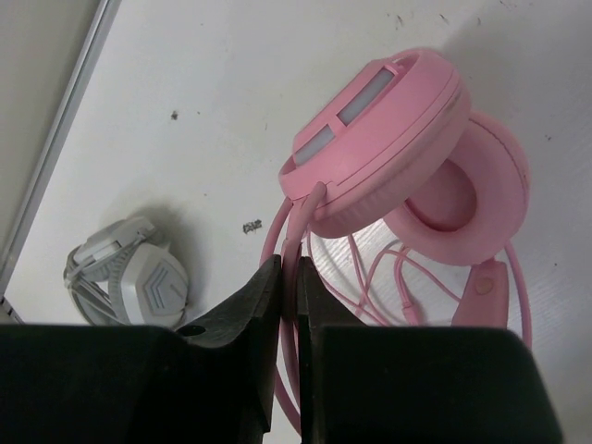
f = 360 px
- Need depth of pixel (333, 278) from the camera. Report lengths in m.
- approximately 0.405 meters
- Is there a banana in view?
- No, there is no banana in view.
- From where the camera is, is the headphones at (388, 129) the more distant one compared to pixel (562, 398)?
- no
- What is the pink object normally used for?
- It is normally worn over the ears to listen to audio.
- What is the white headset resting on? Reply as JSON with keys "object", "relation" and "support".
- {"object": "white headset", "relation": "on", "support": "pale flat surface"}
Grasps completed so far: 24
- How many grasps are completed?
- 24 grasps
